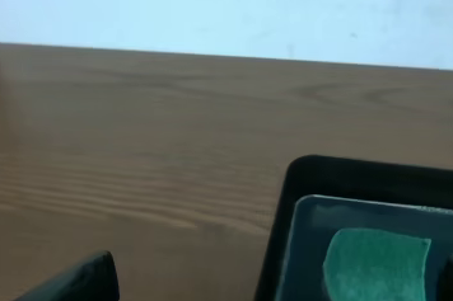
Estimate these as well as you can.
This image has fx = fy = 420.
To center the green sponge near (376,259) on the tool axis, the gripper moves 6 centimetres right and 12 centimetres down.
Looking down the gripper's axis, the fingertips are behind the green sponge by 13 centimetres.
